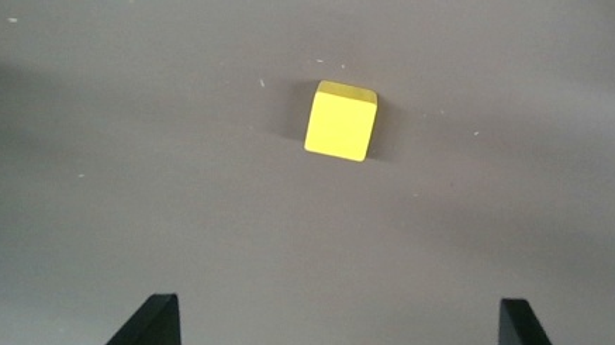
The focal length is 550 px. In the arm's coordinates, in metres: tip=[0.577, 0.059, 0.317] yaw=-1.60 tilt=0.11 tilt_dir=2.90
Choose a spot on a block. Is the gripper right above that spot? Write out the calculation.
Block: at (342, 121)
Going straight down, the gripper lands at: (370, 113)
Error right in the picture ≈ -0.022 m
Error up in the picture ≈ -0.007 m
Picture right, in the arm's axes = (cos(yaw), sin(yaw)) = (cos(-1.60), sin(-1.60)) = (-0.029, -1.000)
Picture up, in the arm's axes = (-sin(yaw), cos(yaw)) = (1.000, -0.029)
Move = error right · picture right + error up · picture up = -0.022 · (-0.029, -1.000) + (-0.007) · (1.000, -0.029) = (-0.006, 0.022) m
New position = tip + move = (0.577, 0.059) + (-0.006, 0.022) = (0.571, 0.081) m
Distance to move = √((-0.006)² + 0.022²) = 0.023 m
Lined up (within 0.02 m)? 0.023 ≥ 0.02, so no
